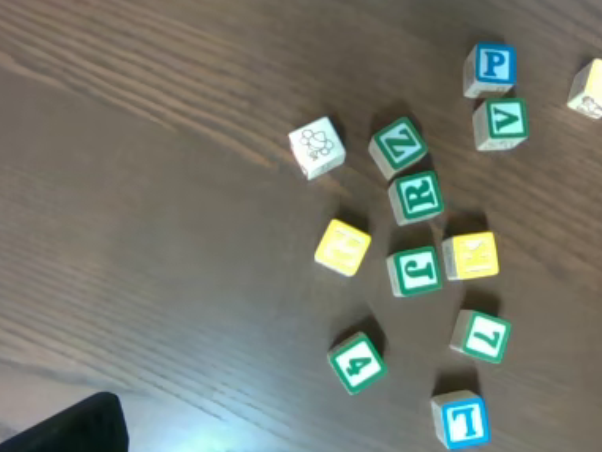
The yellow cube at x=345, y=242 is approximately 3 cm in width.
